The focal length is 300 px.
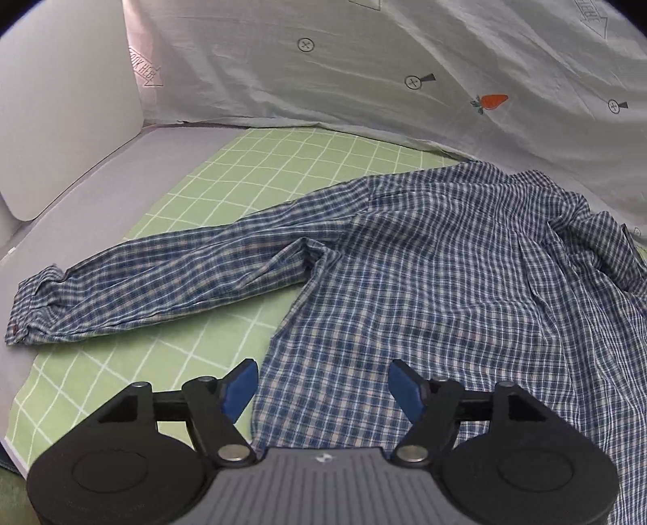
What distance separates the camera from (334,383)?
0.696 feet

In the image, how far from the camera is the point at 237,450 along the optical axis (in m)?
0.06

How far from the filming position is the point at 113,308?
234 mm

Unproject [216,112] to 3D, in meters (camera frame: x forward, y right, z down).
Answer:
(0.502, -0.215, -0.371)

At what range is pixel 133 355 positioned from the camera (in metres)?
0.22

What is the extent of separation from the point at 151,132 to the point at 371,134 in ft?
1.56

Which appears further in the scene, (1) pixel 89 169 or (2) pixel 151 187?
(1) pixel 89 169

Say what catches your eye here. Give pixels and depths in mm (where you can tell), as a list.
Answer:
- green grid cloth [251,170]: 393 mm
- pale printed sheet [364,81]: 408 mm
- white panel [61,121]

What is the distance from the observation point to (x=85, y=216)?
1.115 feet

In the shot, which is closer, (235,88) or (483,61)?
(483,61)

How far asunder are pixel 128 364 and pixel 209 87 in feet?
1.78

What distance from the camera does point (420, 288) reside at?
0.873 ft

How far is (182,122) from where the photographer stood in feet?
1.75

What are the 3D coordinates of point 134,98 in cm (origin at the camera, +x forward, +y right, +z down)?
(46.8, -42.2, -44.1)

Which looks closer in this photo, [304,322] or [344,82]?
[304,322]

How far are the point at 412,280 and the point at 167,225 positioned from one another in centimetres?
28.1

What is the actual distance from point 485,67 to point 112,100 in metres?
0.71

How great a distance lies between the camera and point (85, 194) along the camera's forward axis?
1.245 ft
